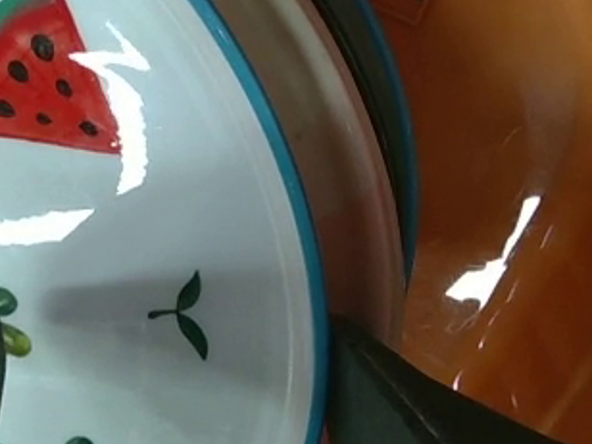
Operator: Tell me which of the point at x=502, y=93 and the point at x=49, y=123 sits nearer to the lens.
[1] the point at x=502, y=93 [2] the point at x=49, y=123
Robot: 2
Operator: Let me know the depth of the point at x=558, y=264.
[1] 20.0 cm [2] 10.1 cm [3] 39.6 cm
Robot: 1
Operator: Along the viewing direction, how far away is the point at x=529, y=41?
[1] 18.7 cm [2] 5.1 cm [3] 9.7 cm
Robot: 1
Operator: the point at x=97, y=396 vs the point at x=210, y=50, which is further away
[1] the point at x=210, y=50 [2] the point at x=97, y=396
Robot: 2
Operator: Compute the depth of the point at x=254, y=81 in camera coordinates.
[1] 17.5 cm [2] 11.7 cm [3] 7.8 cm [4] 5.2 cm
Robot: 2
